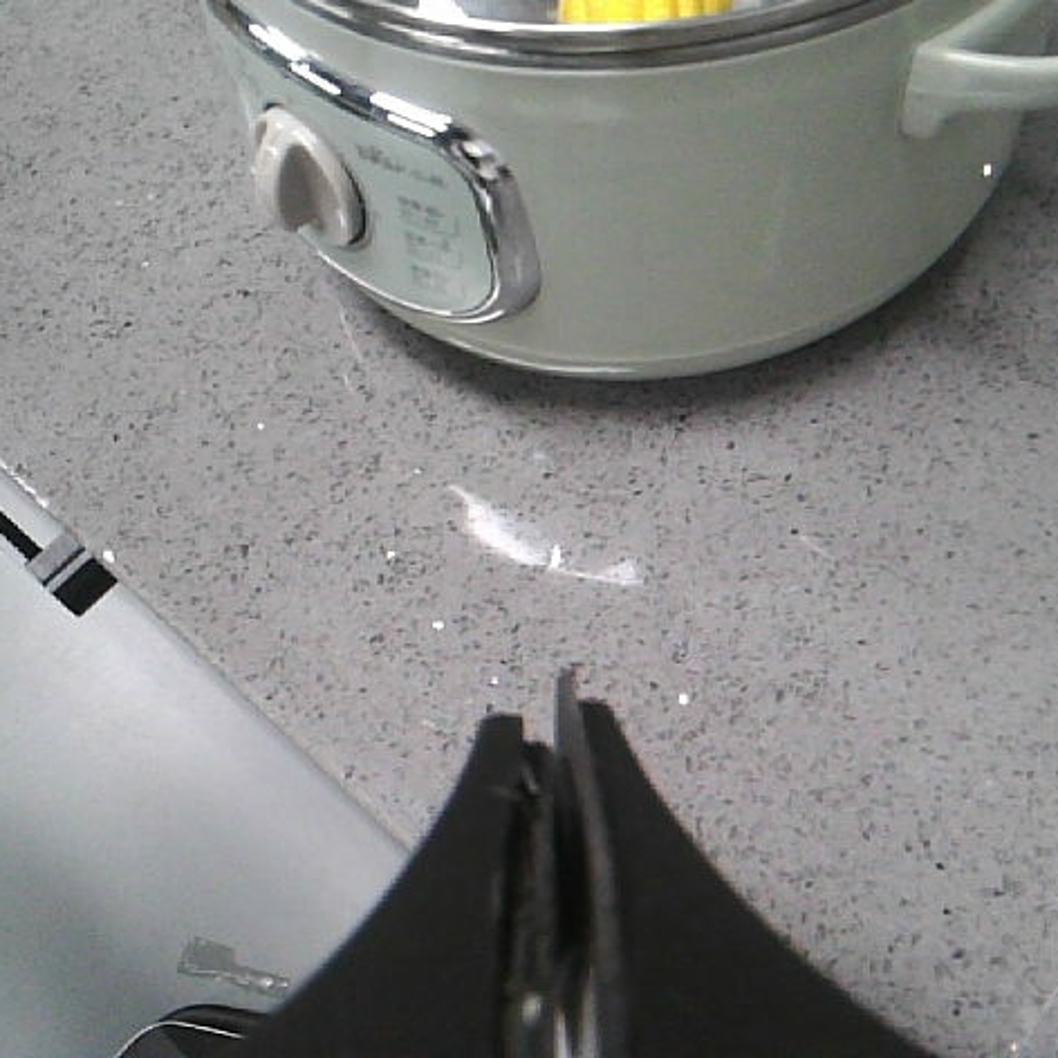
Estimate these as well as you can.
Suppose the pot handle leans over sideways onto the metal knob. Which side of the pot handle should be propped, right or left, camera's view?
left

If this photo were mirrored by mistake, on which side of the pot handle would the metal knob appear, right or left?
right

